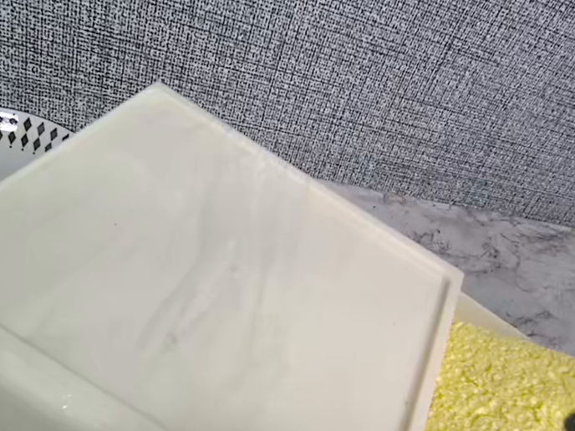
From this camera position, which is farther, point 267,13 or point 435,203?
point 435,203

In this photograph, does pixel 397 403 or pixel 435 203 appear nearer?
pixel 397 403

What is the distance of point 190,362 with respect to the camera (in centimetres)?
20.2

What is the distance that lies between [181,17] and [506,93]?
39.4cm

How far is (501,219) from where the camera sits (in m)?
0.788

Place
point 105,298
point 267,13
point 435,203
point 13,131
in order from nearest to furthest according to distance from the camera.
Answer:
1. point 105,298
2. point 13,131
3. point 267,13
4. point 435,203

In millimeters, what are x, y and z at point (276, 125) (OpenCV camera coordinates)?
(-11, -92, 678)

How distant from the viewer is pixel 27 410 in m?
0.181

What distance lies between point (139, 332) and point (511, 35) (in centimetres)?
59.8

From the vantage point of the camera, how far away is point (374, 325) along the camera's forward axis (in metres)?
0.253

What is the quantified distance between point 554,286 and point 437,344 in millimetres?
552

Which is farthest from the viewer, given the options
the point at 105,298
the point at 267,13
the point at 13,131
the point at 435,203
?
the point at 435,203

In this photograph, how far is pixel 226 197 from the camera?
10.84 inches

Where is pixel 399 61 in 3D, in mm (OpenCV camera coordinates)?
(129, -157, 660)

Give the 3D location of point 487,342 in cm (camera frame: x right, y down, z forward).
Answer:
(11.0, 6.6, 29.7)

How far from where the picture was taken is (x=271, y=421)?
0.645 feet

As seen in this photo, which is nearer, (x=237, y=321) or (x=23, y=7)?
(x=237, y=321)

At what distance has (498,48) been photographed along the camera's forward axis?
66.9 cm

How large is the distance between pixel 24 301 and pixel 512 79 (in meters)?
0.644

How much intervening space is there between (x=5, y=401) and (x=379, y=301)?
16.2 centimetres

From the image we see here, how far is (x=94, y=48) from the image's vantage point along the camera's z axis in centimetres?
59.5

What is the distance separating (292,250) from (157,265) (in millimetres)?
67

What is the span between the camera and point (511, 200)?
0.816 metres
